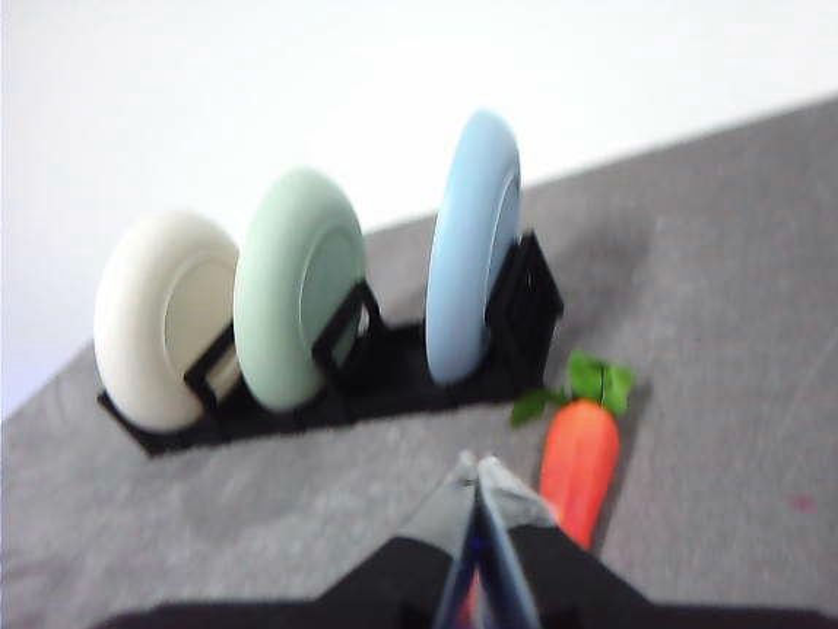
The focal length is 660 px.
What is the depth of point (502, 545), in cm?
9.5
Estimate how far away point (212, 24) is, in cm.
75.5
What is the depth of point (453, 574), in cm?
9.0
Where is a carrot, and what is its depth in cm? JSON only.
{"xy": [581, 444], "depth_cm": 37.2}
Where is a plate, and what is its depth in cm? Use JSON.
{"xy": [478, 215], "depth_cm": 39.4}
